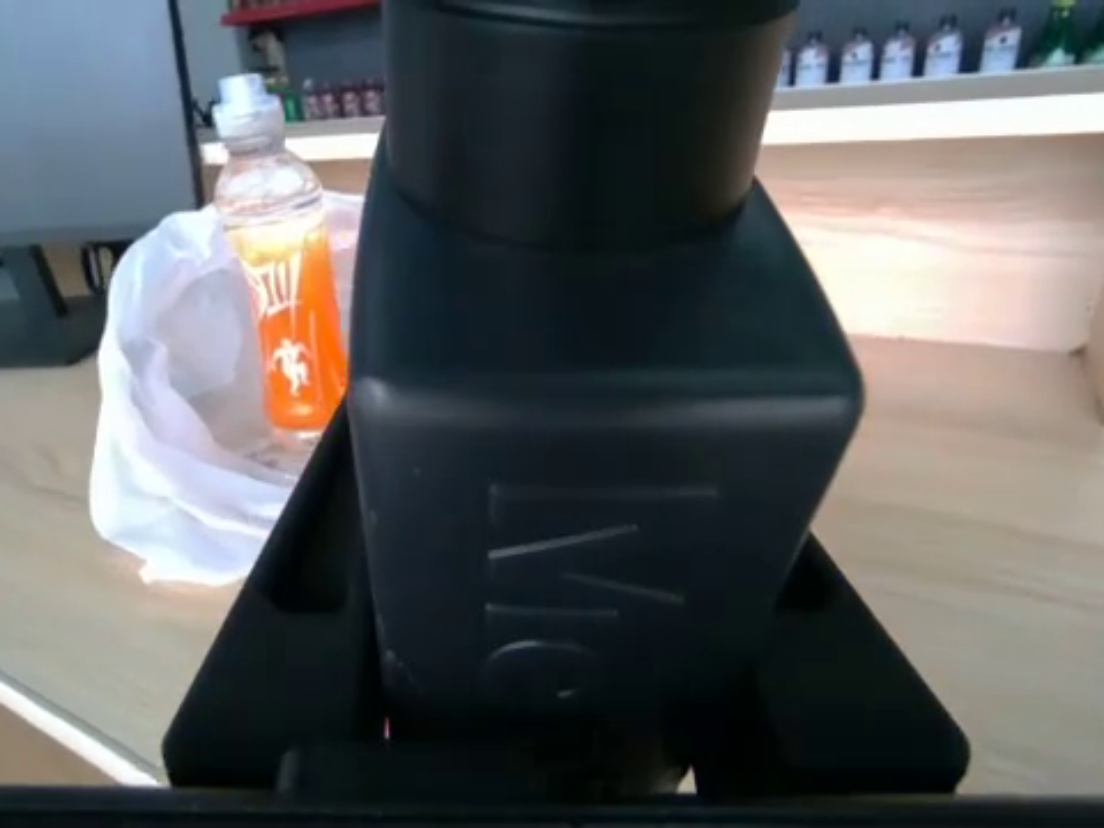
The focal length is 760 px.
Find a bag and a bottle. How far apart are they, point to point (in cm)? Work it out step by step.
Bag: at (196, 472), depth ≈ 43.9 cm
Bottle: at (267, 192), depth ≈ 45.3 cm
Gap in the image plane ≈ 17.1 cm
Depth gap = 45.3 - 43.9 = 1.4 cm
Straight-line distance = sqrt(gap in the image plane^2 + depth gap^2) = sqrt(17.1^2 + 1.4^2) = 17.2 cm
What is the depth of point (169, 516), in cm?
41.9
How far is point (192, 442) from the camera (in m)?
0.471
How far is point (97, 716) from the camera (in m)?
0.335
